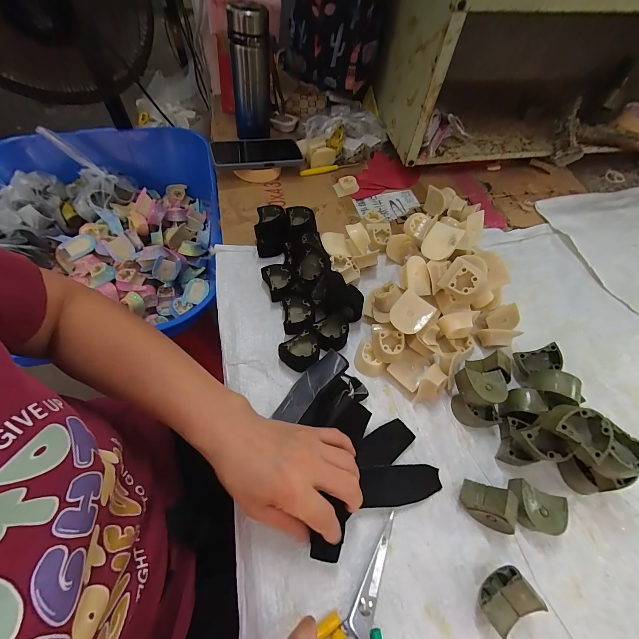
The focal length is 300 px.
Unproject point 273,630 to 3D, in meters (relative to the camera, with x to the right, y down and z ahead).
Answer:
(-0.039, 0.262, 0.251)

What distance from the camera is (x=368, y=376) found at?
379 mm

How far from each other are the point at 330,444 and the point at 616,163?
87.3cm

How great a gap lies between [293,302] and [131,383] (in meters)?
0.213

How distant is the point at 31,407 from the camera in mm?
170

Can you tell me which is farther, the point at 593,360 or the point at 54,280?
the point at 593,360

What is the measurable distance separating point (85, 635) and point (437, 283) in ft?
1.369

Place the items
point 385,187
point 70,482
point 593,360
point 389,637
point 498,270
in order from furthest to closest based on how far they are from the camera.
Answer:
point 385,187
point 593,360
point 498,270
point 389,637
point 70,482

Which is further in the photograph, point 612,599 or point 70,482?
point 612,599

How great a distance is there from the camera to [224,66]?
58.8 centimetres

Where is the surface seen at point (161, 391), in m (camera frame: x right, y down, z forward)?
(-0.136, 0.062, 0.256)

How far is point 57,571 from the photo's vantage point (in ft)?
0.500

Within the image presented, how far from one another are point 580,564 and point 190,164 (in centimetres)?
96.4

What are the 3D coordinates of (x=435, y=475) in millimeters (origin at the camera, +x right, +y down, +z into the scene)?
(125, 168, 319)

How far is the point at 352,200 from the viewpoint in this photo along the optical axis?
55.0cm

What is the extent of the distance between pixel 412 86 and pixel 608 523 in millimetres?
659

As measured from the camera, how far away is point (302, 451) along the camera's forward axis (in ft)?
0.830

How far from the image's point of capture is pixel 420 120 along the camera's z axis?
0.490 m

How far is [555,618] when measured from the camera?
0.888 ft

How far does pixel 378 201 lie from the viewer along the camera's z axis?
0.552 meters

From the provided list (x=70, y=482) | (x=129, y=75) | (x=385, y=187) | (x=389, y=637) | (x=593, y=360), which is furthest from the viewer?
(x=129, y=75)

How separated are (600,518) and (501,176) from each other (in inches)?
23.11

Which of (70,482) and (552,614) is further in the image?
(552,614)
